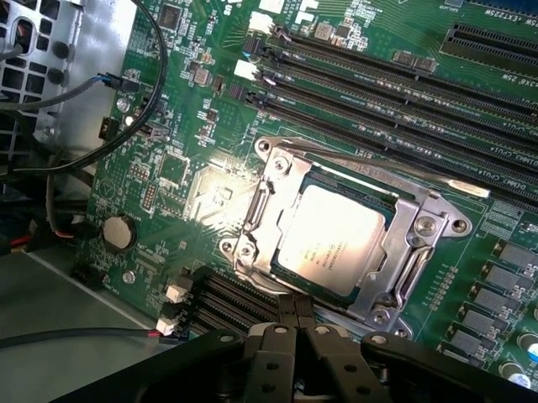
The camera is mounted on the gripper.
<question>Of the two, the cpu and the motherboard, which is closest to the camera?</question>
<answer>the cpu</answer>
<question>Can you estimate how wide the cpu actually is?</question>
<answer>0.038 meters</answer>
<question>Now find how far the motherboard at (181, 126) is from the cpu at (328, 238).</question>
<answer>0.097 meters</answer>
